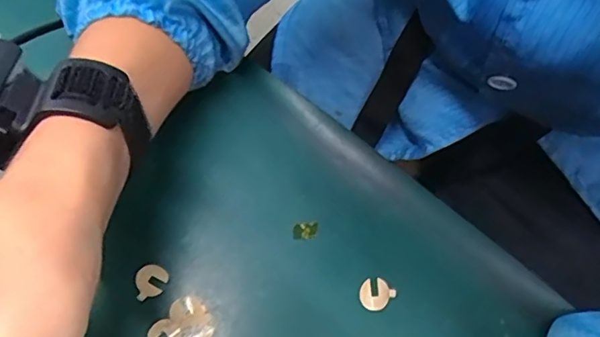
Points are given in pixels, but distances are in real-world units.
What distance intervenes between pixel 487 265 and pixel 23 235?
237mm

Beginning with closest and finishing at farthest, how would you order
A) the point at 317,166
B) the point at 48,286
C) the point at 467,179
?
the point at 48,286 < the point at 317,166 < the point at 467,179

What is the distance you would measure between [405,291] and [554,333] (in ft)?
0.260

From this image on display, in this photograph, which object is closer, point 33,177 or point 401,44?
point 33,177

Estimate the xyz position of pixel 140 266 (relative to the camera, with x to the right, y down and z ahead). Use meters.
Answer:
(-0.090, 0.056, 0.291)

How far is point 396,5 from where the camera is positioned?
1.582ft

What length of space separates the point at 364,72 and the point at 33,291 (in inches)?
16.32

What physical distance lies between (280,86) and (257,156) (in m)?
0.050

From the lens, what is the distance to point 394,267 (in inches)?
11.75

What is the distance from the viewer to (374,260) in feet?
0.987

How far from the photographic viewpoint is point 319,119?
335 mm

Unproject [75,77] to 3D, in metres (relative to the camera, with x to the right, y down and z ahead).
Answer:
(-0.099, -0.040, 0.226)

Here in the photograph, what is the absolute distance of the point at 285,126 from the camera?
33.2 centimetres

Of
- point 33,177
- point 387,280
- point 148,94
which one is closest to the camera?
point 33,177

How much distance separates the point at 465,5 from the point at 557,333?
195mm

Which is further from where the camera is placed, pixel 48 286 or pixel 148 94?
pixel 148 94

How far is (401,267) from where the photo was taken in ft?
0.979

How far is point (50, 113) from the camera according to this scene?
21.8 centimetres

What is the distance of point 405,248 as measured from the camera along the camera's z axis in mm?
303

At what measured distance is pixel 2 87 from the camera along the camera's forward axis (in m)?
0.229

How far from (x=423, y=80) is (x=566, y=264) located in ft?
0.712

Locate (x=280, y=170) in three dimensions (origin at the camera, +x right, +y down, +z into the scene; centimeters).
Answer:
(-1.2, 0.1, 32.3)
